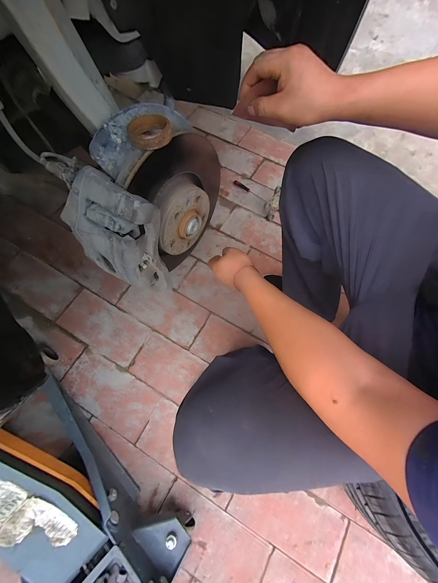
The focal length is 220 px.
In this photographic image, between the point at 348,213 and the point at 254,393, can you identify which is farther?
the point at 348,213

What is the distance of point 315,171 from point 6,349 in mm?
621

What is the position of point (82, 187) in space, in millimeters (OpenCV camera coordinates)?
(-212, -162, 342)

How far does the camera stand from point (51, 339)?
722 millimetres

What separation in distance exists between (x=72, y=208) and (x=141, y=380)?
531 millimetres

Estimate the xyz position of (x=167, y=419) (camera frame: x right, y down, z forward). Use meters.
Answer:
(-0.155, 0.384, 0.661)

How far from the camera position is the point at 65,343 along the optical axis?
0.723 m

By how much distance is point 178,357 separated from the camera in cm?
71.6

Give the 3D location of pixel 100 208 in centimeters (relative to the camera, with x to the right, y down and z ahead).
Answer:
(-18.2, -12.8, 33.8)

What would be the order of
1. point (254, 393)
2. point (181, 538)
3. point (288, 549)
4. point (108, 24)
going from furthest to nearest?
1. point (288, 549)
2. point (181, 538)
3. point (108, 24)
4. point (254, 393)

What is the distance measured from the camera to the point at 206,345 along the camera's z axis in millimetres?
729

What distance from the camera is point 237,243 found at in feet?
2.799

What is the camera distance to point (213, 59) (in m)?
0.534

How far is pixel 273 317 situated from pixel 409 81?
320mm

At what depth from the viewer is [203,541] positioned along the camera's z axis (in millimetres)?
580

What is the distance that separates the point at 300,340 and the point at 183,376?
0.531m

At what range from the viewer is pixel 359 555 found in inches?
22.46

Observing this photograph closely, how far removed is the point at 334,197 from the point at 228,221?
1.917 ft

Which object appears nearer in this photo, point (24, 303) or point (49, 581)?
point (49, 581)

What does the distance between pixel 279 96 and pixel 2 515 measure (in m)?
0.866

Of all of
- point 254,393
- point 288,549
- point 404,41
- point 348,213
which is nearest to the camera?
point 254,393

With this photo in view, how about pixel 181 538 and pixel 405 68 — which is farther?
pixel 181 538

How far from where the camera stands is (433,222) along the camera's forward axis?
1.097 feet
